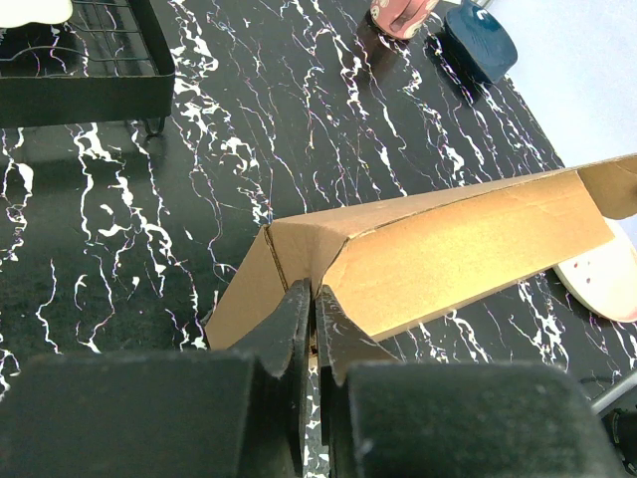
1. Could you estimate how far point <80, 199> is from the camera? Roughly is fine. Reply in plain English.
About 32 cm.
2. What is the depth value of point <604, 327>? Roughly is fine. Reply in plain English.
Depth: 53 cm.
3. Distance from camera to point <126, 116> minus distance to point <35, 264>: what is it? Roughly is fine. Reply in plain English.
5 cm.
4. For this image, determine the depth of point <74, 34>. Roughly is fine. Reply in plain English.
Depth: 38 cm.
5. Which is at less depth: point <141, 92> or point <339, 184>? Reply in plain English.
Point <141, 92> sits closer.
6. Not the pixel distance, the real one: how far is point <339, 184> from point <141, 92>? Roughly is fine. Reply in plain English.
They're about 22 cm apart.
7. Kindly provide the distance between point <35, 264> and point <80, 199>. Roughly is fine. Reply in plain English.
They're about 6 cm apart.
